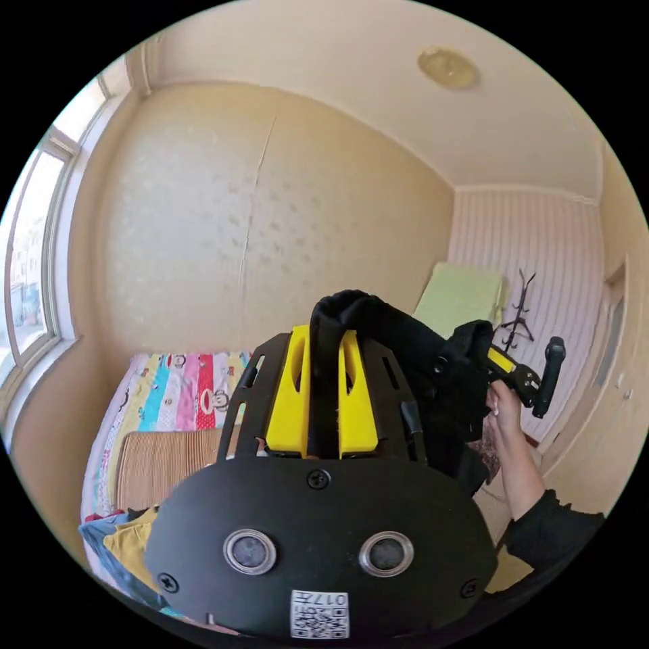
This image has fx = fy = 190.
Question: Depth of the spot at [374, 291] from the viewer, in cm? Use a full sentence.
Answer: The spot at [374, 291] sits 181.5cm from the camera.

